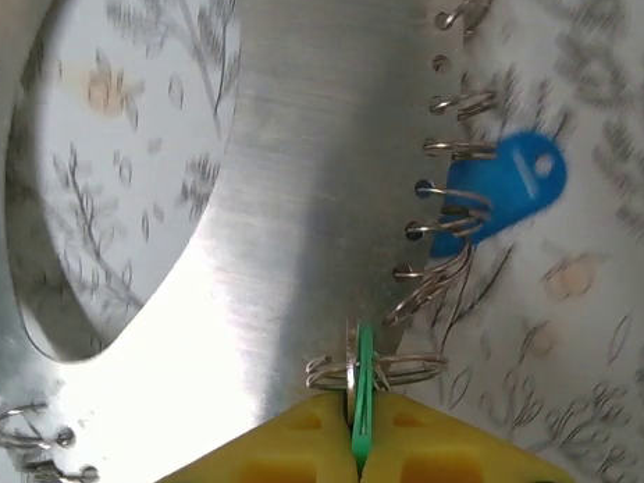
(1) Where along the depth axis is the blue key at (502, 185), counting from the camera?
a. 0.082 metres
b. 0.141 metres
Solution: b
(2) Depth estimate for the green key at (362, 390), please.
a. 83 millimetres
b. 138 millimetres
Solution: a
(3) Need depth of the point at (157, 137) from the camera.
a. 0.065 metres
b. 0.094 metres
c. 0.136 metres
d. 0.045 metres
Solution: c
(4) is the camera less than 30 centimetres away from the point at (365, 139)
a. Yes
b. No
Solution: a
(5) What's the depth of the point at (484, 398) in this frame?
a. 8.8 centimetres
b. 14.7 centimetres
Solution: b
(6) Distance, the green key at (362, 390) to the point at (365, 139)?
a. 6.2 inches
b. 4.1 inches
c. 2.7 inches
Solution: c
